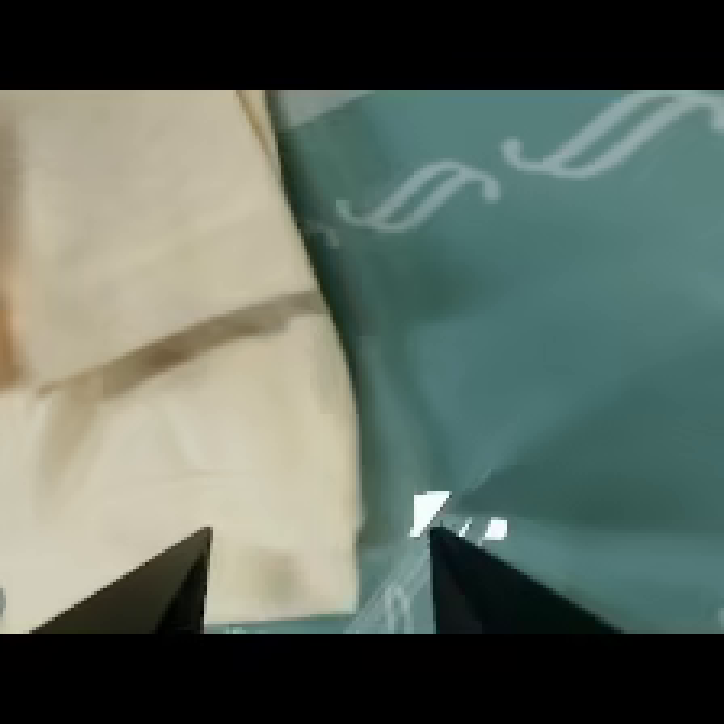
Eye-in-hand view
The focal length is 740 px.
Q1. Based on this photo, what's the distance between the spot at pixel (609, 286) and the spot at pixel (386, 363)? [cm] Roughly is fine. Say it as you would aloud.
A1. Five centimetres

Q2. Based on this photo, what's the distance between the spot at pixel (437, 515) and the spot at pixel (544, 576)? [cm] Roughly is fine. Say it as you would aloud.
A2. Three centimetres

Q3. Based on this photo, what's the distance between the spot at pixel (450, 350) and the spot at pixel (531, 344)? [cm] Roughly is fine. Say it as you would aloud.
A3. Two centimetres

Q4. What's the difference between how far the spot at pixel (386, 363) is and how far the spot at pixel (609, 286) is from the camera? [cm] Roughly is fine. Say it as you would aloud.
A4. Four centimetres

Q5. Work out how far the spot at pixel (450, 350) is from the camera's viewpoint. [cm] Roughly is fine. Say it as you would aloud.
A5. Sixteen centimetres

